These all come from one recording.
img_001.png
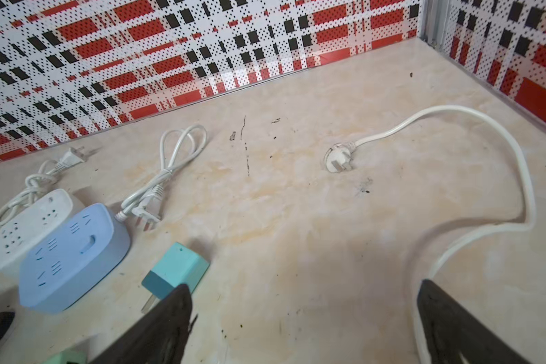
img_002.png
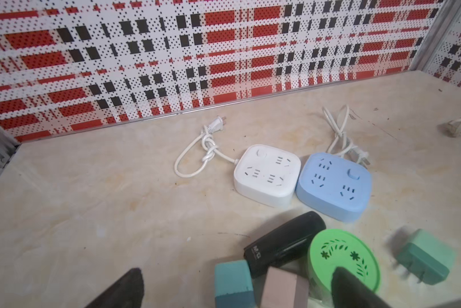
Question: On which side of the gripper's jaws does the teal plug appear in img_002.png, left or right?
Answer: Right.

